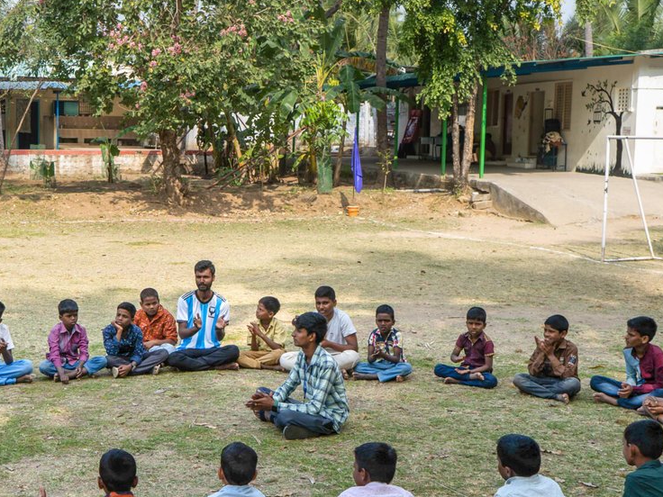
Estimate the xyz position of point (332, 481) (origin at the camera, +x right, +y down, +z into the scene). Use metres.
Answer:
(0.01, 1.51, 6.72)

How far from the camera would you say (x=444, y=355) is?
35.5ft

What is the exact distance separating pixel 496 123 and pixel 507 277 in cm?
2088

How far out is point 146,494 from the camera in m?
6.28

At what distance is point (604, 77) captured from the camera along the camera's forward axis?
3009 centimetres

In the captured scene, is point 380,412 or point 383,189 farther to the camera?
point 383,189

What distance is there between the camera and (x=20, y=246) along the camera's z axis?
19.0 m

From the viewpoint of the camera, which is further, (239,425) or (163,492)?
(239,425)

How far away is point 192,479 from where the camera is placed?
6605mm

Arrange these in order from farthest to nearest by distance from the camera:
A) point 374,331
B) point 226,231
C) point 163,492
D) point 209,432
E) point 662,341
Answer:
point 226,231, point 662,341, point 374,331, point 209,432, point 163,492

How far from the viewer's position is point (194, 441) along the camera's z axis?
7454 mm

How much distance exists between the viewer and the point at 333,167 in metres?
32.2

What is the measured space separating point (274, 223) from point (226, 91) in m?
3.21

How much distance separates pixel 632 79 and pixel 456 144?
214 inches

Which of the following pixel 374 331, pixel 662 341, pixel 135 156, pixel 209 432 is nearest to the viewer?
pixel 209 432

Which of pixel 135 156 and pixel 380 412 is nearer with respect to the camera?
pixel 380 412

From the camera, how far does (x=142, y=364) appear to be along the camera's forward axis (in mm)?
9610

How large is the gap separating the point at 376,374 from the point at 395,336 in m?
0.39

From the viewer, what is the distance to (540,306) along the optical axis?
45.4ft

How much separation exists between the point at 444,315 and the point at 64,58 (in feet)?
48.6

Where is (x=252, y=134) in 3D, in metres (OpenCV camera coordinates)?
(-2.08, -2.99, 27.24)

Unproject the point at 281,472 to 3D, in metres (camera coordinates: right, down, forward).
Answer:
(-0.33, 1.49, 6.86)

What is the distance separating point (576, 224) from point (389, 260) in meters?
6.58
